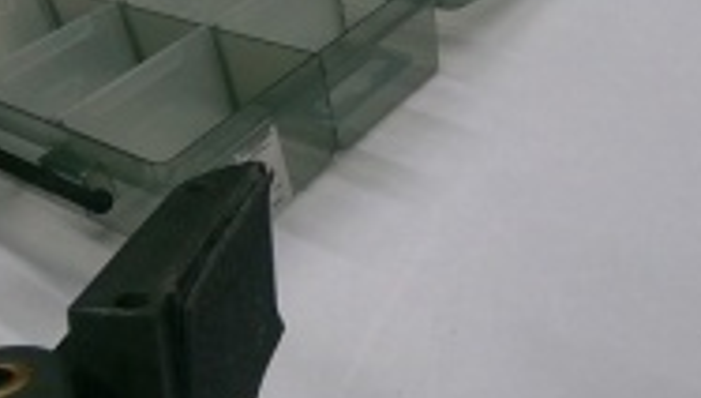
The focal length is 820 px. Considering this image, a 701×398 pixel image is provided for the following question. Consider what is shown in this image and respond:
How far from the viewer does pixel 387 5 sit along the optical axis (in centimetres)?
26.8

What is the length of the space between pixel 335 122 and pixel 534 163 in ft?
0.215

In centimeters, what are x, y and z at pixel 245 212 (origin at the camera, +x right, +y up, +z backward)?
(-1.1, -0.1, -9.4)

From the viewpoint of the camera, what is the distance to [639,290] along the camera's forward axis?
0.210 metres

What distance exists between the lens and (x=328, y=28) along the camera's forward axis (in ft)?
1.049

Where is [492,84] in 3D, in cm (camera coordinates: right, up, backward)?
(5.3, 4.2, -29.8)

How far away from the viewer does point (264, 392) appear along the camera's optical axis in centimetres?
20.7

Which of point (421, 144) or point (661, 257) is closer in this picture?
point (661, 257)

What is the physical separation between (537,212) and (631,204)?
0.092ft

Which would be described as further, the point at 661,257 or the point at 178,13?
the point at 178,13

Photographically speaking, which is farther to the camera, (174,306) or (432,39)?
(432,39)

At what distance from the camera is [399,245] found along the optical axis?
0.239 metres

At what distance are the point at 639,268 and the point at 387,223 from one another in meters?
0.075

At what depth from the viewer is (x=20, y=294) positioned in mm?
253

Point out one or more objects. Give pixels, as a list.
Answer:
- box (170, 16)

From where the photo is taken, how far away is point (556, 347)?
201mm

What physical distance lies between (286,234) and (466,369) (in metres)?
0.077

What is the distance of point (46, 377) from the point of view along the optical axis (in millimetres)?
70
